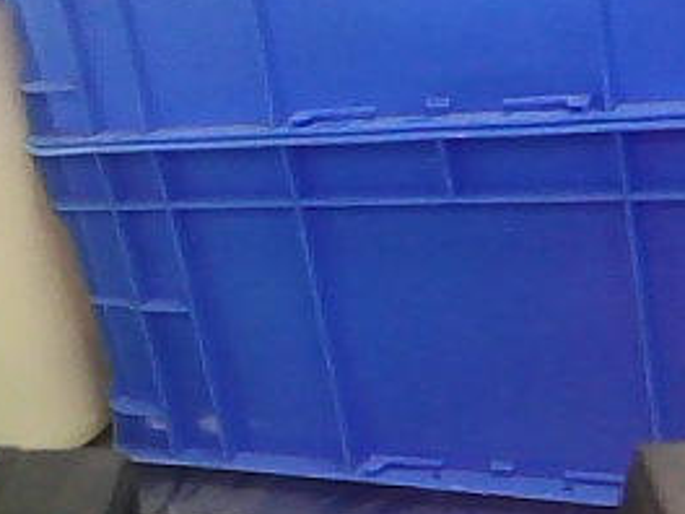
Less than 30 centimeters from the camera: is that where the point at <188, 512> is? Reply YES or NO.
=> NO
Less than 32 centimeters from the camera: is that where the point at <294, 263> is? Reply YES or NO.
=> NO
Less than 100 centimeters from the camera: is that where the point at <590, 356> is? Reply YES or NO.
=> YES
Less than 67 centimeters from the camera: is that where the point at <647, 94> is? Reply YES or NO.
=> YES
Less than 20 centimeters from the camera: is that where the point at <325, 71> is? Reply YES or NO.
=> NO
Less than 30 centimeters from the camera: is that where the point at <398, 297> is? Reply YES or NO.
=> NO
